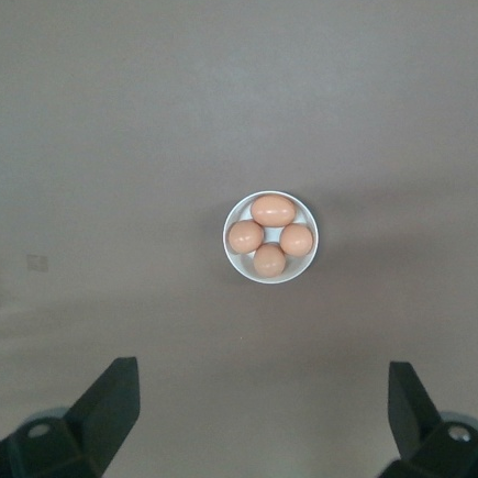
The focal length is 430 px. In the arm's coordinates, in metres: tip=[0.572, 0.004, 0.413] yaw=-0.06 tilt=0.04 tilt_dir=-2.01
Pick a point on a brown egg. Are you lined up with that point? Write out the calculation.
Brown egg: at (269, 260)
Where the gripper would land: (289, 218)
Offset right in the image ≈ -0.024 m
Offset up in the image ≈ -0.052 m
Image right, in the arm's axes = (cos(yaw), sin(yaw)) = (cos(-0.06), sin(-0.06)) = (0.998, -0.060)
Image up, in the arm's axes = (-sin(yaw), cos(yaw)) = (0.060, 0.998)
Move = offset right · image right + offset up · image up = -0.024 · (0.998, -0.060) + (-0.052) · (0.060, 0.998) = (-0.027, -0.050) m
New position = tip + move = (0.572, 0.004) + (-0.027, -0.050) = (0.545, -0.046) m
Length of the move = √((-0.027)² + (-0.050)²) = 0.057 m
Lined up (within 0.02 m)? 0.057 ≥ 0.02, so no
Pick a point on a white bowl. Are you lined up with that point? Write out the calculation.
White bowl: at (243, 263)
Where the gripper would land: (289, 218)
Offset right in the image ≈ -0.060 m
Offset up in the image ≈ -0.060 m
Image right, in the arm's axes = (cos(yaw), sin(yaw)) = (cos(-0.06), sin(-0.06)) = (0.998, -0.060)
Image up, in the arm's axes = (-sin(yaw), cos(yaw)) = (0.060, 0.998)
Move = offset right · image right + offset up · image up = -0.060 · (0.998, -0.060) + (-0.060) · (0.060, 0.998) = (-0.063, -0.056) m
New position = tip + move = (0.572, 0.004) + (-0.063, -0.056) = (0.509, -0.052) m
Length of the move = √((-0.063)² + (-0.056)²) = 0.084 m
Lined up (within 0.02 m)? 0.084 ≥ 0.02, so no
